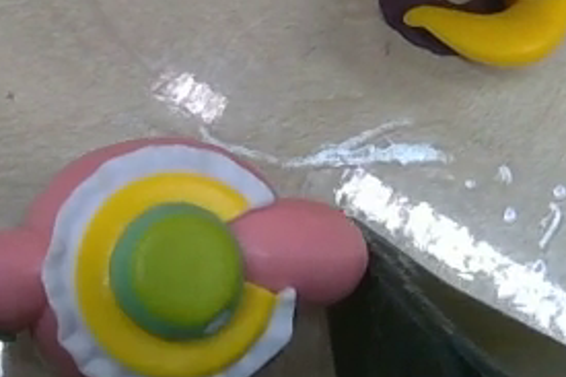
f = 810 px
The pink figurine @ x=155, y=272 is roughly 3.9 cm across.
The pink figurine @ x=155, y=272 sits 10.0 cm from the camera.
